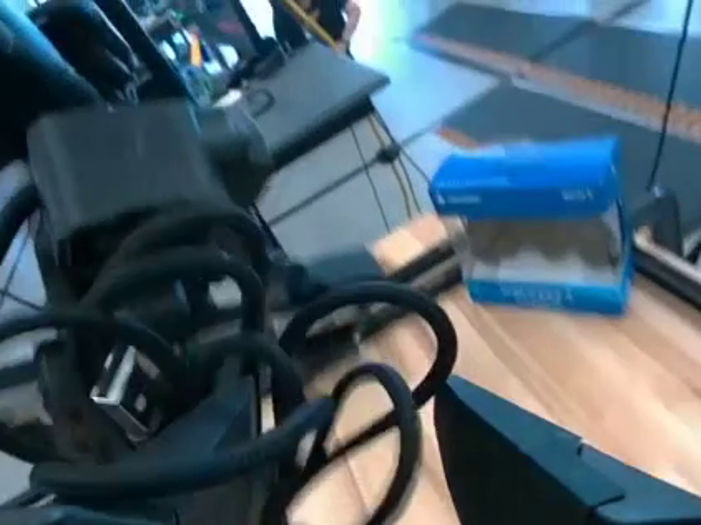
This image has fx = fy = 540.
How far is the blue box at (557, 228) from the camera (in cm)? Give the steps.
Physical size ≈ 17.9 cm
Edges: (452, 236), (627, 224)
Apparent size = √((627 - 452)² + (236 - 224)²) = 175 px
Distance from the camera = focal length · physical size / apparent size = 540 · 17.9 / 175 = 55.2 cm
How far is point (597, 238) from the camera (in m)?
0.545
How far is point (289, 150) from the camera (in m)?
1.003
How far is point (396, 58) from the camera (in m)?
3.951
